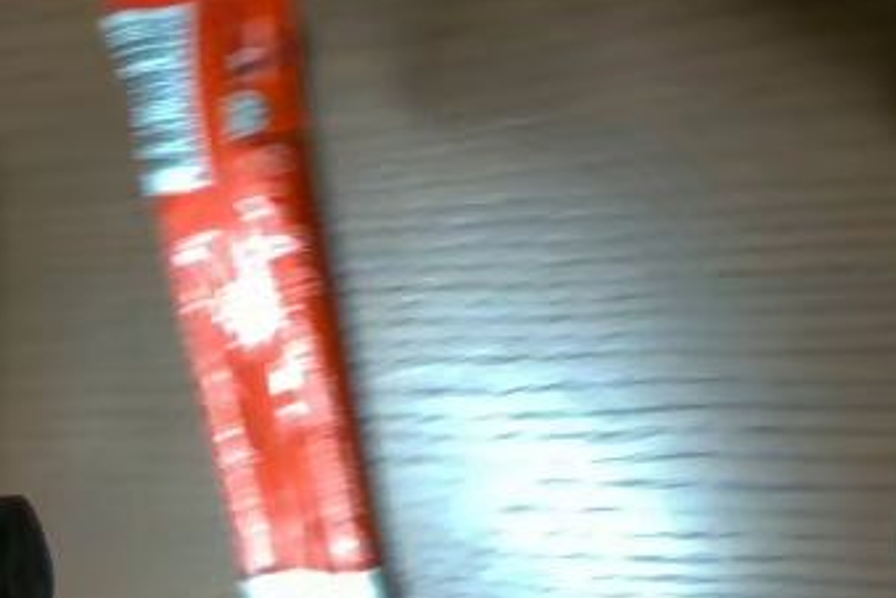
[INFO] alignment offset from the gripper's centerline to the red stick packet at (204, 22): left by 4.5 centimeters; up by 4.4 centimeters
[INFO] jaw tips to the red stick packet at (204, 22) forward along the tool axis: 8.0 centimeters
